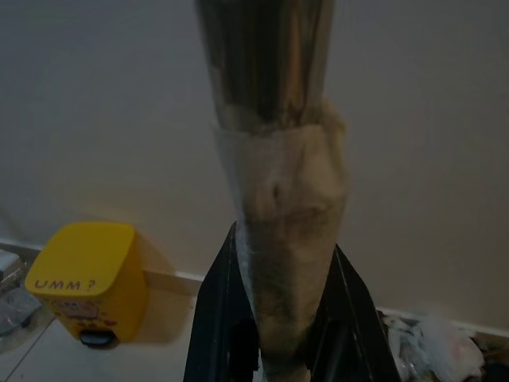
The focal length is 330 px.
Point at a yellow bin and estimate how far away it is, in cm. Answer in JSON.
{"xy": [112, 296], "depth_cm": 81.1}
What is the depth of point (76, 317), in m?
0.861
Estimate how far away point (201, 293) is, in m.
0.072
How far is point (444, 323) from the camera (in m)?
0.870
